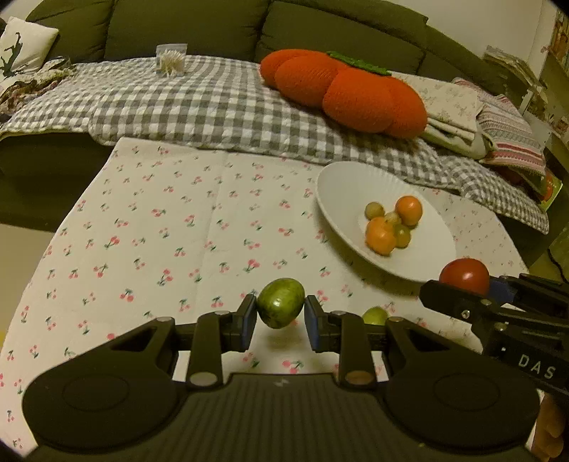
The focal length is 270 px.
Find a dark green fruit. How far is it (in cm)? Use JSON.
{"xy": [281, 299], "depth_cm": 14.4}
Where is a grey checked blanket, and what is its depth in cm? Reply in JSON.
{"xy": [218, 106], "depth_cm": 38.4}
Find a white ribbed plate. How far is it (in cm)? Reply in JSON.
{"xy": [346, 186], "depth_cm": 35.2}
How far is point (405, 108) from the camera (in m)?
0.404
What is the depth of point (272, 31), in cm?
68.9
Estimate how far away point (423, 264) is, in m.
0.290
